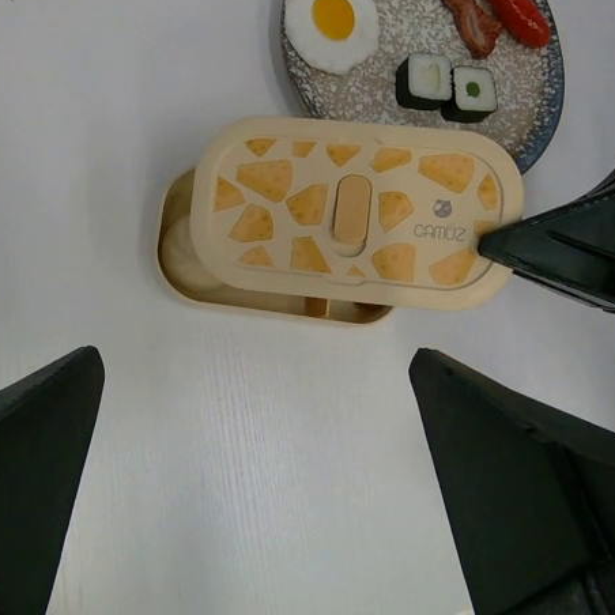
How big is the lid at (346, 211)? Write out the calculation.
True span ≈ 17.8 cm
Endpoints: (193, 199), (504, 224)
Span in pixels = √((504 − 193)² + (224 − 199)²) = 312 px
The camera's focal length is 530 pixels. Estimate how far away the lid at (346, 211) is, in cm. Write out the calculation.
Depth = focal length × true span / span in pixels = 530 × 17.8 / 312 = 30.2 cm
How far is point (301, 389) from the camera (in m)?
0.42
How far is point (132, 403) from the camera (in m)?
0.39
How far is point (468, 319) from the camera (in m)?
0.46
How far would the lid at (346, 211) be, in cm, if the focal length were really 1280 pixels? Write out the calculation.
Depth = focal length × true span / span in pixels = 1280 × 17.8 / 312 = 73.0 cm
